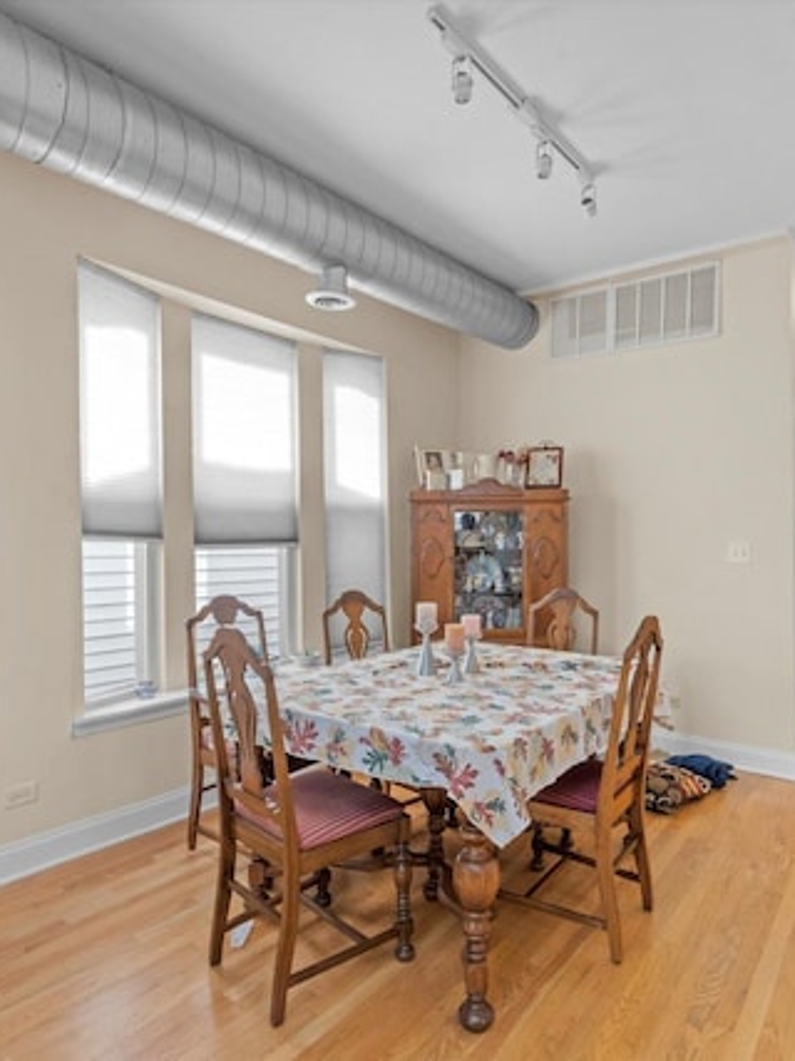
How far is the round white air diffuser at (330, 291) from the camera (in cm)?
325.1
